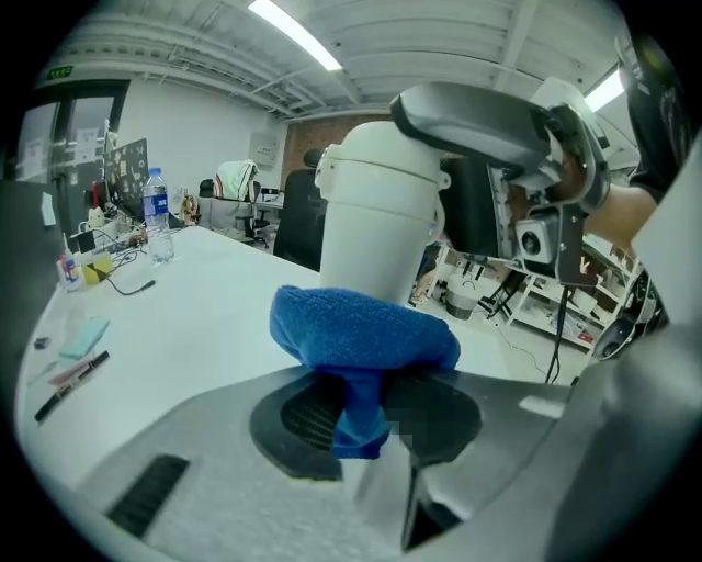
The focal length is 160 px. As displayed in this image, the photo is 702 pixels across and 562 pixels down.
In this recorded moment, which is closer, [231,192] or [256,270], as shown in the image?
[256,270]

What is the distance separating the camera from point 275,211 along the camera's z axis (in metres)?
2.98

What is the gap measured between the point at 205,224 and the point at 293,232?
1.16 metres

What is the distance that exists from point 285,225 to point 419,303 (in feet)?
5.55

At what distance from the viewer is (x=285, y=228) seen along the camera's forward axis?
83.8cm

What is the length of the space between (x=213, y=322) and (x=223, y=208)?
65.43 inches

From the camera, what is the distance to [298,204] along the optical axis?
2.612 feet

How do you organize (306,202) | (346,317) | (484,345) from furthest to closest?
(306,202)
(484,345)
(346,317)

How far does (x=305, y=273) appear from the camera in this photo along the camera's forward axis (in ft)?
1.23

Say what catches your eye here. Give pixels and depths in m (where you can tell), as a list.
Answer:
- container [378,209]
- cloth [362,335]: 0.075 m

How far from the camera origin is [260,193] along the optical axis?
108.78 inches

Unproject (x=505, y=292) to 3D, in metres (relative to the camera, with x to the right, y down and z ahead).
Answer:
(2.145, 0.224, 1.942)

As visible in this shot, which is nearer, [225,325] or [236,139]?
[225,325]

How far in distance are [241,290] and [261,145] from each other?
12.801ft

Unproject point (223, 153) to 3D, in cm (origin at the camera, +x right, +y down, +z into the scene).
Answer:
(-235.8, -218.8, 203.5)

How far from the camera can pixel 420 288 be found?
202.8cm

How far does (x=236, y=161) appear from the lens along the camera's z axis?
1225mm

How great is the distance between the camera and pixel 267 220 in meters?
2.88
